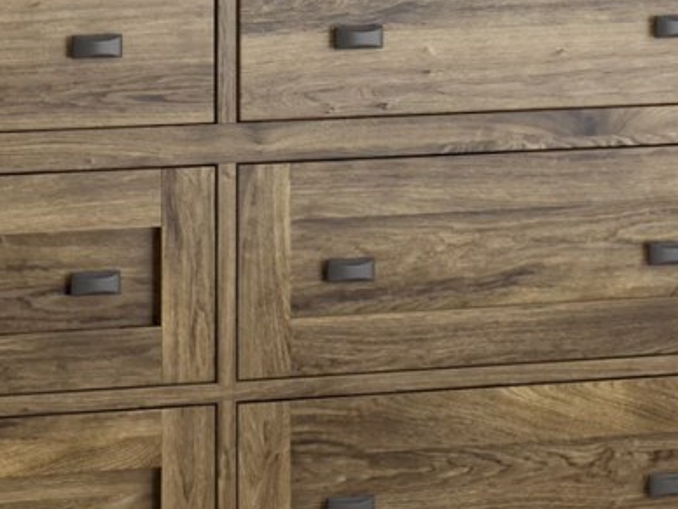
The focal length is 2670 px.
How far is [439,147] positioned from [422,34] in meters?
0.13

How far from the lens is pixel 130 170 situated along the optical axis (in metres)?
2.81

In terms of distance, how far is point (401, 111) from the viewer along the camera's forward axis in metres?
2.90

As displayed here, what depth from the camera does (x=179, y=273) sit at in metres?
2.85

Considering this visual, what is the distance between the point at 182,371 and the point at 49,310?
16cm

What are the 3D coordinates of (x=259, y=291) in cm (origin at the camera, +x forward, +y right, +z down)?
(288, -9, 4)

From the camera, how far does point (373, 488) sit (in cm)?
297

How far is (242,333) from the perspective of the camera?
288 centimetres

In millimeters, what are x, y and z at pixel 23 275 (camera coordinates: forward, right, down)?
(2792, -331, 22)

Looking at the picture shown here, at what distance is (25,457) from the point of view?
2825mm

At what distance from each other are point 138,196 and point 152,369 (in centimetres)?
19

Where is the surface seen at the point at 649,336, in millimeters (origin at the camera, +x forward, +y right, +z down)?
(3052, 349, 93)

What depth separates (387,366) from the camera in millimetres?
2949

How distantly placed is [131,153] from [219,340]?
229mm

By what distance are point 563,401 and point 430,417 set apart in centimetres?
16

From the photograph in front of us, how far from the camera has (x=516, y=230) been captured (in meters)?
2.97

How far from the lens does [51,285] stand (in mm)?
2806

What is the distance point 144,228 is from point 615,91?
1.82ft
